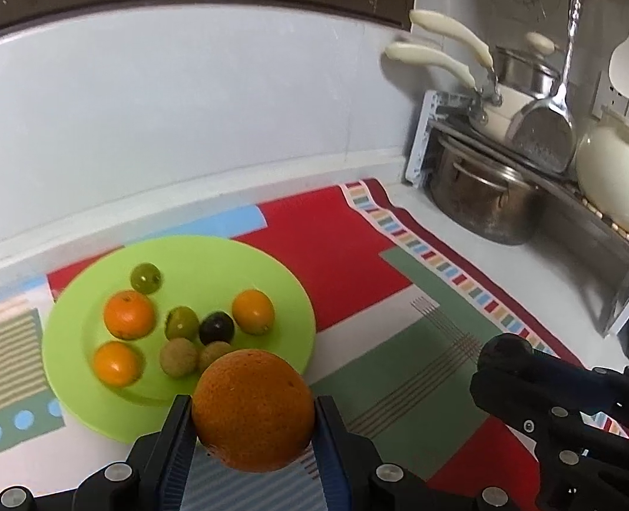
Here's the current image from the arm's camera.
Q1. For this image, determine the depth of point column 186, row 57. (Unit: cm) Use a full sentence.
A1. From where the picture was taken, point column 186, row 57 is about 28.3 cm away.

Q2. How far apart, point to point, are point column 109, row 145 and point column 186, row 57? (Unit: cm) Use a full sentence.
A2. Point column 109, row 145 and point column 186, row 57 are 10.7 cm apart.

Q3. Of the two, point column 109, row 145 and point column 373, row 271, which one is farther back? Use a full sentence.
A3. Of point column 109, row 145 and point column 373, row 271, the one sitting further away is point column 373, row 271.

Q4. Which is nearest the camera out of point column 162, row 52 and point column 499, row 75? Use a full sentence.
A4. Comparing point column 162, row 52 and point column 499, row 75, the smaller distance from the camera belongs to point column 162, row 52.

